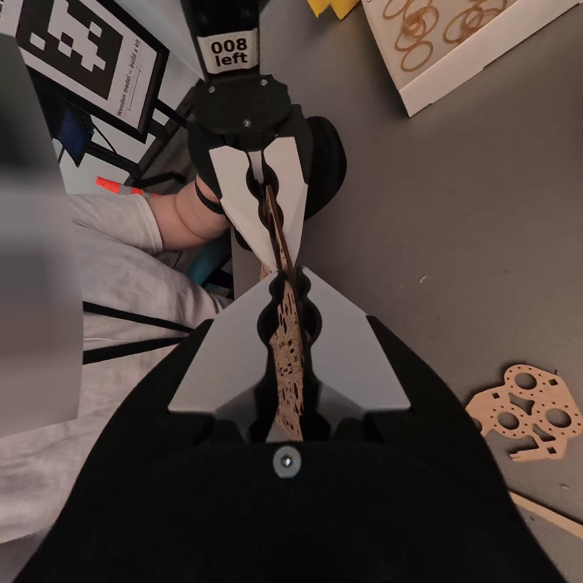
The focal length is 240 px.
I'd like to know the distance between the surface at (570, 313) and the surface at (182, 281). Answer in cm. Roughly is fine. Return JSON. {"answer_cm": 46}
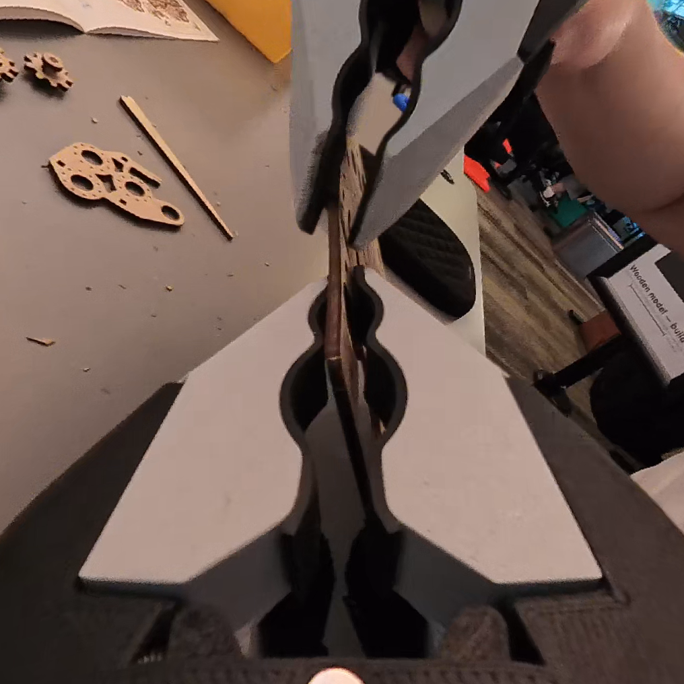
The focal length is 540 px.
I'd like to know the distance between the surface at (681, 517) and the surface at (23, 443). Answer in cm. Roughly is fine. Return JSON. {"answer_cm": 34}
